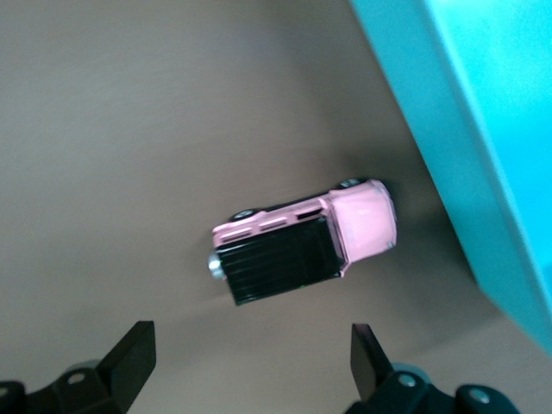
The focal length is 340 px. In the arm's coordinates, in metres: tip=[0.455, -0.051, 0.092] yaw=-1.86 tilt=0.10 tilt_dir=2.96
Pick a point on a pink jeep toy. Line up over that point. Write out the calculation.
Pink jeep toy: pixel (279, 249)
Where the gripper would land: (259, 283)
Gap right in the picture ≈ 0.013 m
Gap up in the picture ≈ 0.024 m
Picture right, in the arm's axes = (cos(yaw), sin(yaw)) = (cos(-1.86), sin(-1.86)) = (-0.285, -0.958)
Picture up, in the arm's axes = (-sin(yaw), cos(yaw)) = (0.958, -0.285)
Move = gap right · picture right + gap up · picture up = 0.013 · (-0.285, -0.958) + 0.024 · (0.958, -0.285) = (0.019, -0.019) m
Goal = tip + move = (0.455, -0.051) + (0.019, -0.019) = (0.474, -0.070) m
Distance to move = √(0.019² + (-0.019)²) = 0.027 m
Lined up already (within 0.02 m)? 0.027 ≥ 0.02, so no
